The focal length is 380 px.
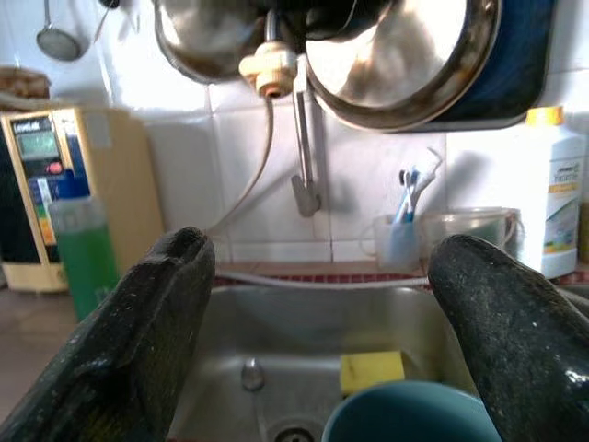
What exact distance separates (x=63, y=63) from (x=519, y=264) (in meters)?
0.830

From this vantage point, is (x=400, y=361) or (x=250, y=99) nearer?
(x=400, y=361)

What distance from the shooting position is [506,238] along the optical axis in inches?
19.96

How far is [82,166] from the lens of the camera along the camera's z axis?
519 mm

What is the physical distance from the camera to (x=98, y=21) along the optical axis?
2.139 ft

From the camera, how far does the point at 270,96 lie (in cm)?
42.7

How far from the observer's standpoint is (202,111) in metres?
0.652

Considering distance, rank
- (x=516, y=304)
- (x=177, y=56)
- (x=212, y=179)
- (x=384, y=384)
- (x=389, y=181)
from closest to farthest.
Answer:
(x=516, y=304)
(x=384, y=384)
(x=177, y=56)
(x=389, y=181)
(x=212, y=179)

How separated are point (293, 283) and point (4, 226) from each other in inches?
18.36

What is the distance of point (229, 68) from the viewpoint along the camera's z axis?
513 millimetres

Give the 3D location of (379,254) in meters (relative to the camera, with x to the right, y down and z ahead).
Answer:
(0.133, 0.054, 0.588)

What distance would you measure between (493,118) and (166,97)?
0.539 meters

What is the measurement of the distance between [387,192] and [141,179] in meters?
0.420

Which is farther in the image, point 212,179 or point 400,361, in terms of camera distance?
point 212,179

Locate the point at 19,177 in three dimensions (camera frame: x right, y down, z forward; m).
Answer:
(-0.411, -0.065, 0.546)

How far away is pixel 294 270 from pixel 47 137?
0.421m

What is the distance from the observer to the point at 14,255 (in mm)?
591

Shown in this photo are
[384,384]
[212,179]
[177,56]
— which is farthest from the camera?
[212,179]

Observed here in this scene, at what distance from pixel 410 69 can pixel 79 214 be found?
1.514 ft

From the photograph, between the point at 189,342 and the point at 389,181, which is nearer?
the point at 189,342

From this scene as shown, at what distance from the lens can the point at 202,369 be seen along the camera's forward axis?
1.957 ft

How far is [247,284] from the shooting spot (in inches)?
24.38

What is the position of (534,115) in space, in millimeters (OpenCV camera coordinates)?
(316, -139, 484)
